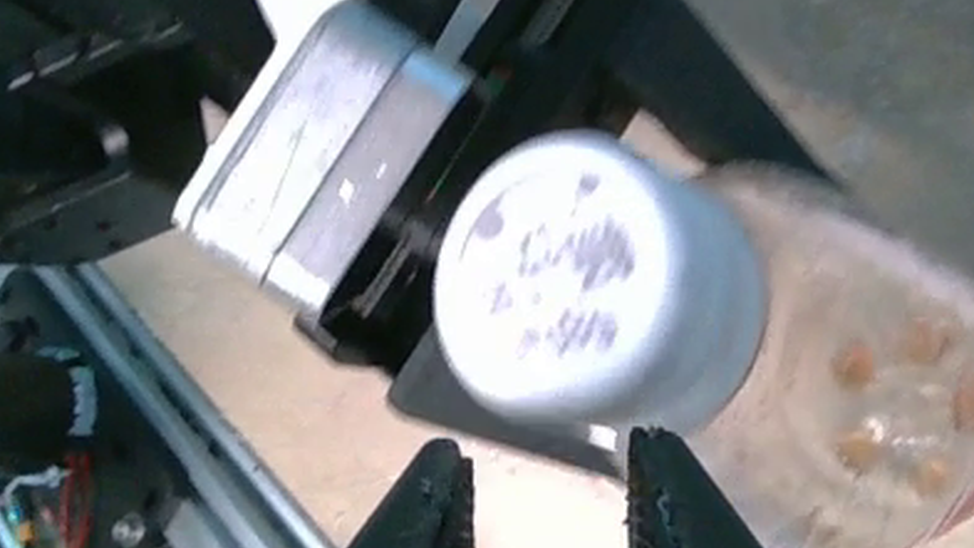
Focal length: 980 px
The fingertips would draw even with the white cap near (598, 276) after a forward move of 8 mm.
To point right at the white cap near (598, 276), I need to shift 4 mm right and 19 mm up.
